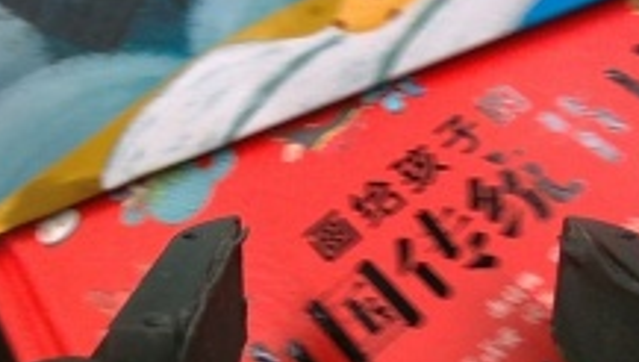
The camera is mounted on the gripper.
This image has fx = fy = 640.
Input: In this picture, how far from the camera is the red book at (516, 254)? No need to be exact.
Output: approximately 12 cm
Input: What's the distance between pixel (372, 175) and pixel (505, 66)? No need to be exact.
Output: approximately 4 cm
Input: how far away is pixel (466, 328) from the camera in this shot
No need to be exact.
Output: approximately 11 cm
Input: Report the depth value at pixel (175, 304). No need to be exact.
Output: approximately 7 cm
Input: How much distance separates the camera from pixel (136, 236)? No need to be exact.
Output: approximately 14 cm
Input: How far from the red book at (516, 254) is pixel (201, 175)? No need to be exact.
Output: approximately 7 cm
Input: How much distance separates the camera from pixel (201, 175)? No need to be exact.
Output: approximately 14 cm
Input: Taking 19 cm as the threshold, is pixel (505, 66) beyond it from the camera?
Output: no
